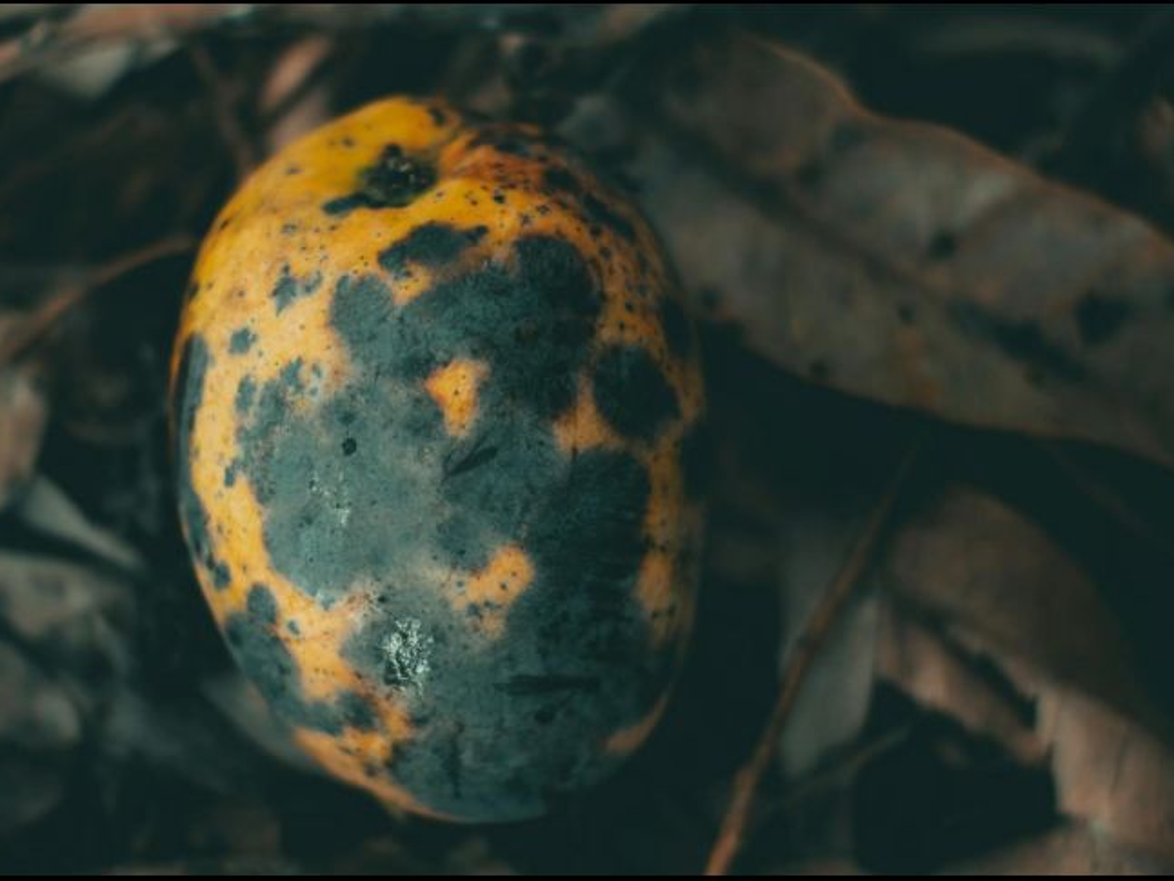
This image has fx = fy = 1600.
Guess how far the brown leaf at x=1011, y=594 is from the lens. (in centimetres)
25.0
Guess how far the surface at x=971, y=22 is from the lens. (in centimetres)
27.2
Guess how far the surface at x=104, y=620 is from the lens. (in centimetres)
26.5
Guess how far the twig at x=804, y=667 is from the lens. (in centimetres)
25.7
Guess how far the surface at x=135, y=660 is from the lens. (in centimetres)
26.5
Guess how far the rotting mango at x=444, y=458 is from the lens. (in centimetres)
20.8
